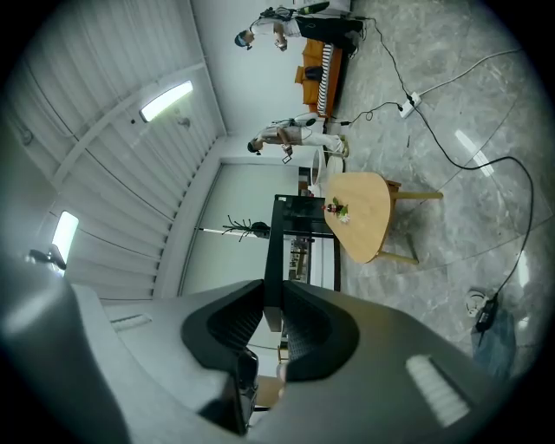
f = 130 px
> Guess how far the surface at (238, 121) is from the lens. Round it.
Along the camera's viewing axis, the surface at (238, 121) is 2.9 metres out.
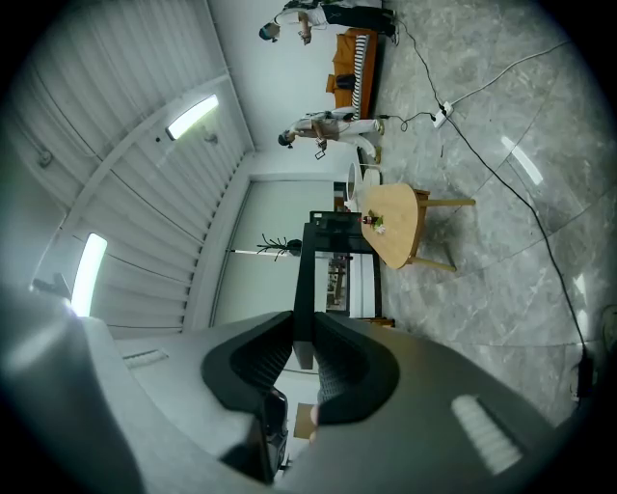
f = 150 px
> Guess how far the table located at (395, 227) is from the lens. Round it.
Along the camera's viewing axis, the table located at (395, 227) is 0.8 metres out.
